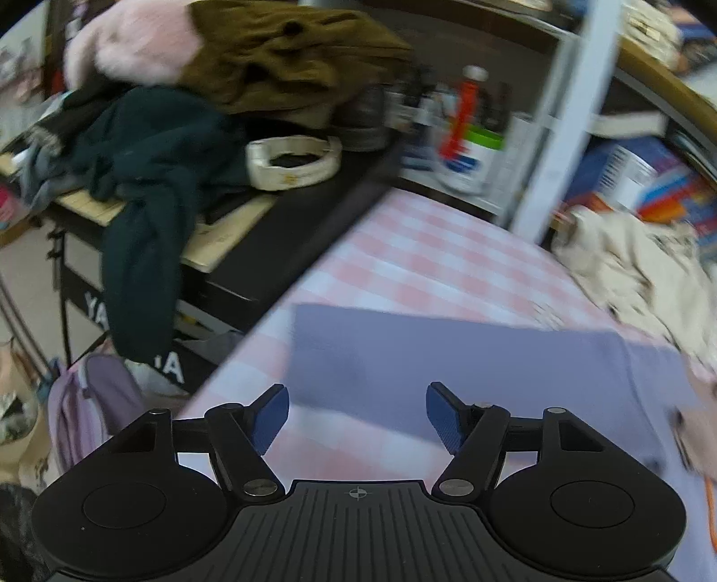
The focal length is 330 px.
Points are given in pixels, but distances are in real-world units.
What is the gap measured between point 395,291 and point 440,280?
0.174 ft

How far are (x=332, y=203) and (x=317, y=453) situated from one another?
0.222 metres

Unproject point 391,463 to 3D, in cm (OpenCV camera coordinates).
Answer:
(1.7, 8.1, 16.2)

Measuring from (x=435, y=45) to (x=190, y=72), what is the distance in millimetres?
503

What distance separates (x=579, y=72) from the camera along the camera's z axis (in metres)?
0.259

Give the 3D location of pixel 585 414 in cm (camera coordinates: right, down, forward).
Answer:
(18.2, 8.5, 21.6)

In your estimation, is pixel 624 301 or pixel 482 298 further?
pixel 624 301

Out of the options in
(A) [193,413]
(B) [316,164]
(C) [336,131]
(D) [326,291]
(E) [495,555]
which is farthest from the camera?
(C) [336,131]

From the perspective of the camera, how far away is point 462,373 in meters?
0.219

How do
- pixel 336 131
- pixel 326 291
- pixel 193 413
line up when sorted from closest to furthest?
pixel 193 413 < pixel 326 291 < pixel 336 131

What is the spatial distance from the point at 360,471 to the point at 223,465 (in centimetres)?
10.5

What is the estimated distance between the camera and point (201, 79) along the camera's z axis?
24.3 centimetres

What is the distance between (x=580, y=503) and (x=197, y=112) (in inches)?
13.52

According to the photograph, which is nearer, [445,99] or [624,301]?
[624,301]

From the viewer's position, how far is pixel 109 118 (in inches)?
8.78

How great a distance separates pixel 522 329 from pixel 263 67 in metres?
0.341

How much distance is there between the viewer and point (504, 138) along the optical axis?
410 millimetres

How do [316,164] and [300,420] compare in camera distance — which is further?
[316,164]

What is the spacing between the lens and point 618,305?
33.9 centimetres

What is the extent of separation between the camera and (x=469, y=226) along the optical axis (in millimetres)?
390

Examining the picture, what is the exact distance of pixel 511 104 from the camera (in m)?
0.465

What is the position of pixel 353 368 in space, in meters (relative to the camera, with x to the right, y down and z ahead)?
(-0.004, 0.036, 0.201)

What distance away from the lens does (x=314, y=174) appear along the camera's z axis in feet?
0.957
